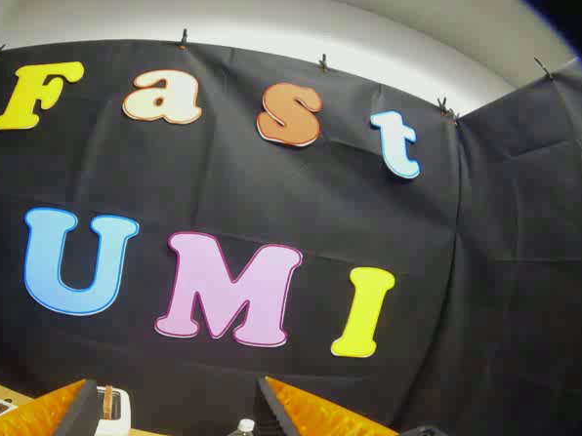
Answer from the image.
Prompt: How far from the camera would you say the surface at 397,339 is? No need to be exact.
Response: 89 centimeters

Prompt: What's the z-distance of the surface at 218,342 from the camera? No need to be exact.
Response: 73 centimeters

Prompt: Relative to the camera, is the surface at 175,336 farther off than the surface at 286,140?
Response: Nope

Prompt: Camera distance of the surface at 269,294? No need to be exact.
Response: 79 centimeters

